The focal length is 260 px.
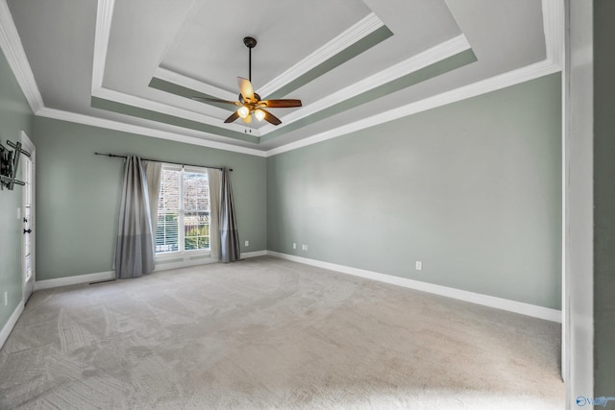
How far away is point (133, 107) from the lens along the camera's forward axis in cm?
419

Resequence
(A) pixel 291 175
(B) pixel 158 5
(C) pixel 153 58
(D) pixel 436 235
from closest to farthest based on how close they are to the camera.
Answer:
(B) pixel 158 5, (C) pixel 153 58, (D) pixel 436 235, (A) pixel 291 175

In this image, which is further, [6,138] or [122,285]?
[122,285]

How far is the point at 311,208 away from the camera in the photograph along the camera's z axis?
550cm

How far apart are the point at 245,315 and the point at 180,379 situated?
1.10 m

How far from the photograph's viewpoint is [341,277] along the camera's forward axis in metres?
4.49

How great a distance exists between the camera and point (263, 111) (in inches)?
129

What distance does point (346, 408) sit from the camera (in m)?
1.61

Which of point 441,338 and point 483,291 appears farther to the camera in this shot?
point 483,291

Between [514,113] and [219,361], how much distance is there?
395 cm

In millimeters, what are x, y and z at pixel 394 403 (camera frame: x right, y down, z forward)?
(545, 1246, 1653)

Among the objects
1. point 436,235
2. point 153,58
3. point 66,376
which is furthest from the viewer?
point 436,235

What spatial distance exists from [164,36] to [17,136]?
79.8 inches

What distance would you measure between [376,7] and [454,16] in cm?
68

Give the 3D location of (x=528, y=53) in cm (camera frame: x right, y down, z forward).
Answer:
(223, -153, 267)

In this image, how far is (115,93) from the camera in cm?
391

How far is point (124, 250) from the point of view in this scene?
14.5 ft

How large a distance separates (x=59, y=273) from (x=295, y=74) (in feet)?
15.1

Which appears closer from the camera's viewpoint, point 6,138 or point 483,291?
point 6,138

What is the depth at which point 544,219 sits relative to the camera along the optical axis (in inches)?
112

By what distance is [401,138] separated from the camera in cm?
402

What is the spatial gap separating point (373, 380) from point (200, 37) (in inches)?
150

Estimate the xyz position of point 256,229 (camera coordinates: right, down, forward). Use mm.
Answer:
(-1252, 585, 6426)
